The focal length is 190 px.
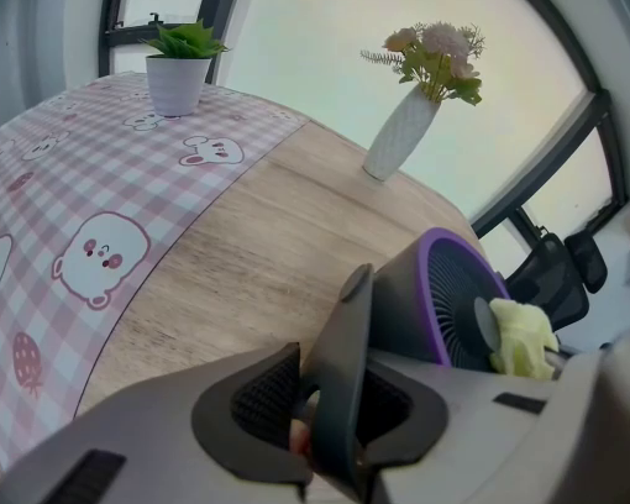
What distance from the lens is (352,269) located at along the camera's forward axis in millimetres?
187

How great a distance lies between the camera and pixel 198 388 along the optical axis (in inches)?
2.02

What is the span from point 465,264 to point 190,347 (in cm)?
22.1

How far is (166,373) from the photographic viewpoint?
0.08 m

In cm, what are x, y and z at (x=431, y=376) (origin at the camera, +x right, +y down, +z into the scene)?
(4.7, 5.0, 6.0)

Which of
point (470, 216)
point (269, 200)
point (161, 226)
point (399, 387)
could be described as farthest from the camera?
point (470, 216)

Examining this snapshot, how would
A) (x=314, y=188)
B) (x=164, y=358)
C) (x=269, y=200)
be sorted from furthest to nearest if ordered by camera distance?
(x=314, y=188), (x=269, y=200), (x=164, y=358)

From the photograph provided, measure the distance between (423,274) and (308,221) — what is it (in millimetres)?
141

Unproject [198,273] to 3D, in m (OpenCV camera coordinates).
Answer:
(-0.086, 0.016, 0.125)

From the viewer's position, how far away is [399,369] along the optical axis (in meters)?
0.07

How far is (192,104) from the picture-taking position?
0.774 ft

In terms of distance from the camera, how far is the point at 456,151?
698 mm

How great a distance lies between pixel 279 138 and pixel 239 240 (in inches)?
9.38

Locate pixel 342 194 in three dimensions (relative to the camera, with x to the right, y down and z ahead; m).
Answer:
(0.041, -0.085, 0.265)

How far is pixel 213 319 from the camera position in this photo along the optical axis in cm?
11.2

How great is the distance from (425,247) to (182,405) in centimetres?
14.1

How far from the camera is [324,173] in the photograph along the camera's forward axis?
0.28m

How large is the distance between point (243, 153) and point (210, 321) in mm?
221

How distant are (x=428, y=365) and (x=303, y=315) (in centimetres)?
9.2

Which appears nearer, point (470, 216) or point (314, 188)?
point (314, 188)

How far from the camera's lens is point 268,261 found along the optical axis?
155mm

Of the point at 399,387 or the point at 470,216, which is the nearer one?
the point at 399,387

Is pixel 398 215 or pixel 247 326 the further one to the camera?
pixel 398 215
